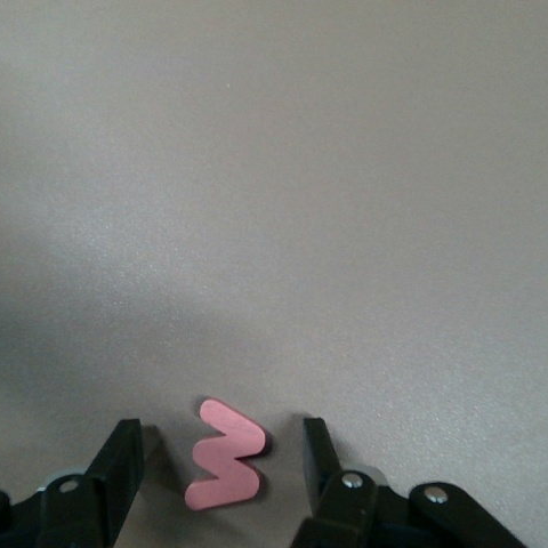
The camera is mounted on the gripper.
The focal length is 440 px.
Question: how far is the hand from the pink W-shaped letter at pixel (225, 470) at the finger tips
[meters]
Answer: Something like 0.013 m.

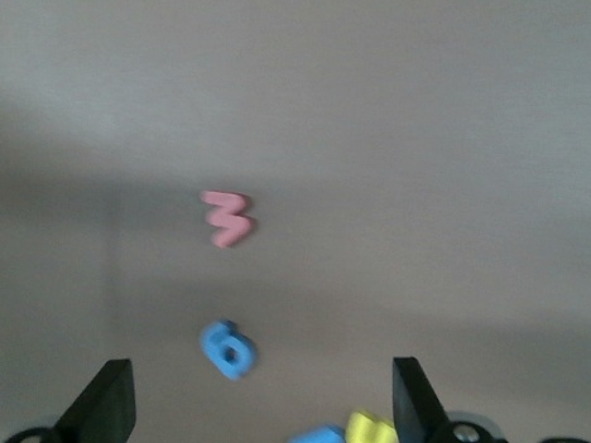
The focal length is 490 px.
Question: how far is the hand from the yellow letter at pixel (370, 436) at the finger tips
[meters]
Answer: Something like 0.161 m.

